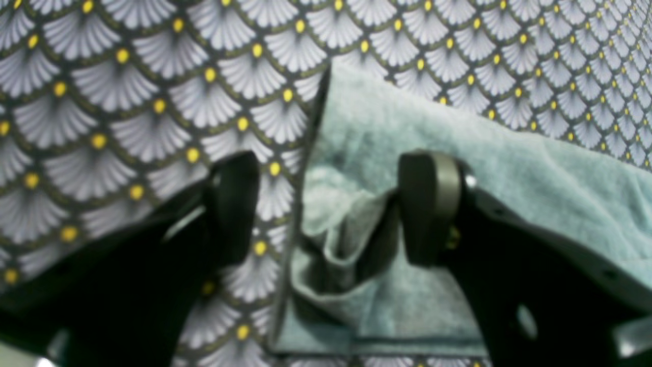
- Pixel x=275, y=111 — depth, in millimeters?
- 135mm.
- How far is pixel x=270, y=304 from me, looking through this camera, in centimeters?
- 12.9cm.
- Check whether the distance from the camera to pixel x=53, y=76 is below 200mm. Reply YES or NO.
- YES.
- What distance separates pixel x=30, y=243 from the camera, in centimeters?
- 10.5cm.
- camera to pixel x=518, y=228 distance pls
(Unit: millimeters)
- 65mm.
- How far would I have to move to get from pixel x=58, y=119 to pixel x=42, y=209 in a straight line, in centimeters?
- 3.7cm.
